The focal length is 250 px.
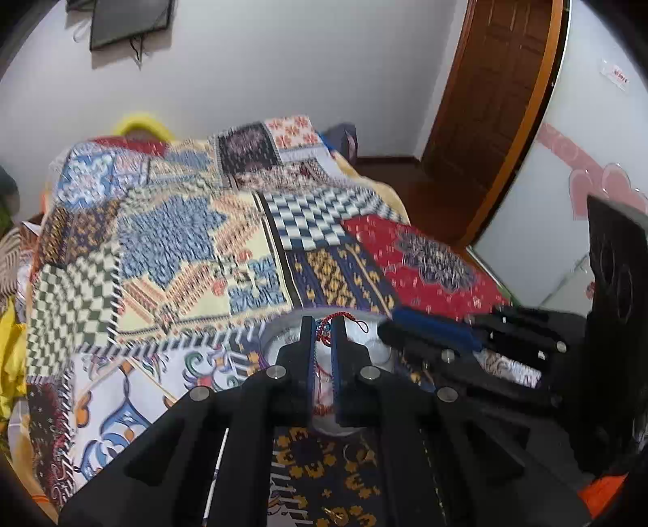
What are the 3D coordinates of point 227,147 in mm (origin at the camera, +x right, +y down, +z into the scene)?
(-256, -297, 567)

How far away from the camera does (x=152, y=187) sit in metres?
0.357

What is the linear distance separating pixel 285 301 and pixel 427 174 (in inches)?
82.75

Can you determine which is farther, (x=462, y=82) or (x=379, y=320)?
(x=462, y=82)

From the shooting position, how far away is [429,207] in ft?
5.323

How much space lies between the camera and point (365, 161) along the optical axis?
179.9 centimetres

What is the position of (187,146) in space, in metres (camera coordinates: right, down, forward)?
(-0.364, -0.304, 0.538)

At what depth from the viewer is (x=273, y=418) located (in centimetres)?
6.5

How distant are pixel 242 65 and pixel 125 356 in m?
1.304

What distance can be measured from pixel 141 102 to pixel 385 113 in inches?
61.06

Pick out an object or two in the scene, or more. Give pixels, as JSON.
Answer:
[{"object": "red cord bracelet", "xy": [329, 329]}]

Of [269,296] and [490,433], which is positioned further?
[269,296]

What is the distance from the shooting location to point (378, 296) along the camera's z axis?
23.2cm

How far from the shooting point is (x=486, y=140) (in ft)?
4.333

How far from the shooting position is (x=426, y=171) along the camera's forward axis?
6.313 feet

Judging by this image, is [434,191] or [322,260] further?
[434,191]

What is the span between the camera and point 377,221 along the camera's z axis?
12.90 inches

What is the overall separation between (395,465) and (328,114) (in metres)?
1.618
